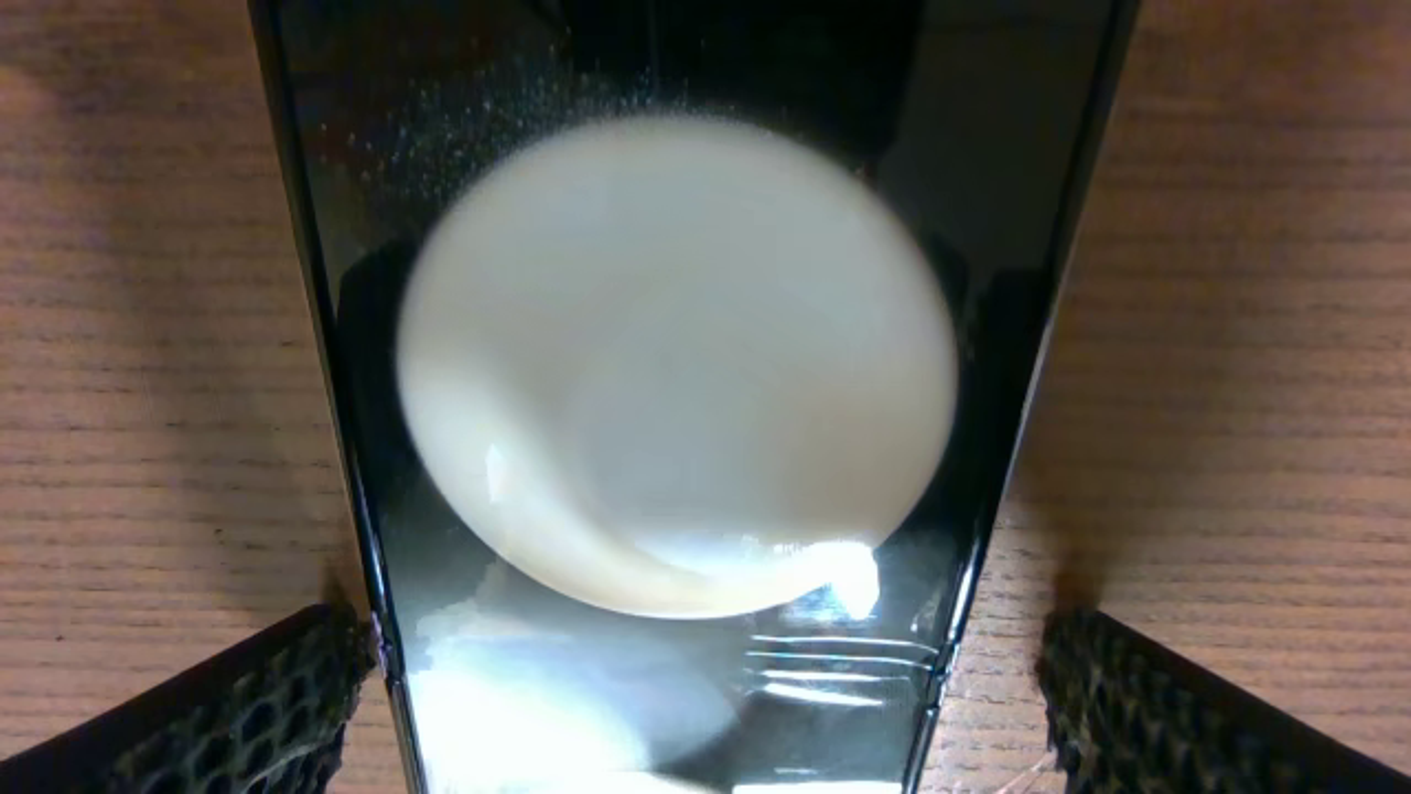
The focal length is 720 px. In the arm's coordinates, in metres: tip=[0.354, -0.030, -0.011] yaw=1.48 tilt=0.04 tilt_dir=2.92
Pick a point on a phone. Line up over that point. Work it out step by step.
Phone: pixel (561, 693)
Going straight down, the gripper lands at: (703, 651)
Offset right in the picture ≈ -0.018 m
Offset up in the picture ≈ -0.002 m
Picture right, in the arm's axes = (cos(yaw), sin(yaw)) = (cos(1.48), sin(1.48)) = (0.091, 0.996)
Picture up, in the arm's axes = (-sin(yaw), cos(yaw)) = (-0.996, 0.091)
Move = offset right · picture right + offset up · picture up = -0.018 · (0.091, 0.996) + (-0.002) · (-0.996, 0.091) = (0.000, -0.018) m
New position = tip + move = (0.354, -0.030) + (0.000, -0.018) = (0.354, -0.048) m
Distance to move = √(0.000² + (-0.018)²) = 0.018 m
Lined up to begin with (within 0.02 m)? 0.018 < 0.02, so yes
